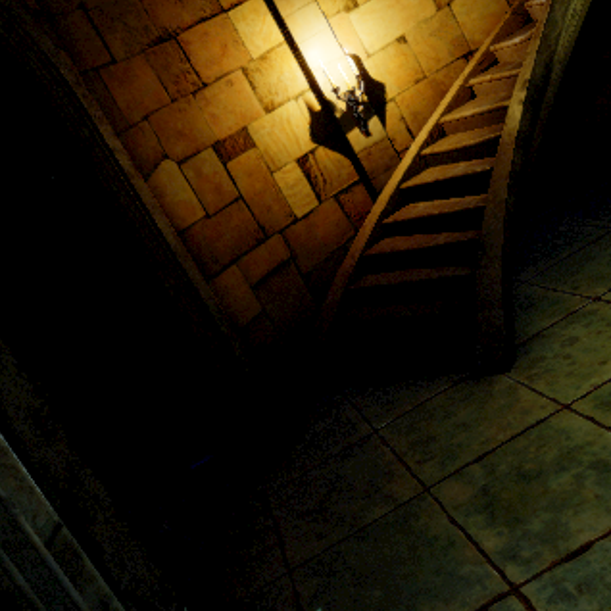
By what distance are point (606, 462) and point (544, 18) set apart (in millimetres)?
3664

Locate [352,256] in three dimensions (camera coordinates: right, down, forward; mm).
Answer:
(524, -617, 7638)

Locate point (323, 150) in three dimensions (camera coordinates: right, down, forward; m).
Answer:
(0.18, -1.96, 7.77)

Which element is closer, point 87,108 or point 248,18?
point 87,108

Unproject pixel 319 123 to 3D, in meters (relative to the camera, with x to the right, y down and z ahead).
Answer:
(0.14, -2.29, 7.72)

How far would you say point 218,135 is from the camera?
707 cm

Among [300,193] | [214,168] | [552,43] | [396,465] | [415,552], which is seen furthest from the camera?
[300,193]

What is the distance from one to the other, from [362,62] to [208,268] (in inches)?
133

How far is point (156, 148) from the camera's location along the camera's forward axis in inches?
255

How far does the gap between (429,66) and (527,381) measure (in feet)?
15.1

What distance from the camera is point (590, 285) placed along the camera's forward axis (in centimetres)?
605

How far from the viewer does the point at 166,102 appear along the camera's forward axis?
6.68 metres

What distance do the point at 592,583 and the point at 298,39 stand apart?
6371 mm

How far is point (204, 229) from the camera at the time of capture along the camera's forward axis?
673 centimetres

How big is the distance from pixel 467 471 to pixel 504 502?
0.45m

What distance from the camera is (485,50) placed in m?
7.53

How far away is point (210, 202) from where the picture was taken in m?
6.87

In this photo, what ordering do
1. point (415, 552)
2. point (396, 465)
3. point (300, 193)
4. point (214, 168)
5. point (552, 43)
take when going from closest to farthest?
point (415, 552)
point (396, 465)
point (552, 43)
point (214, 168)
point (300, 193)

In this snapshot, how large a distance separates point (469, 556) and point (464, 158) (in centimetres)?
441

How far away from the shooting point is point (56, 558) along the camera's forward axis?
154 centimetres

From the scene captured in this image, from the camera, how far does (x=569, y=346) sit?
17.3 feet

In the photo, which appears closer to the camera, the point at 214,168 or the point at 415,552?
the point at 415,552
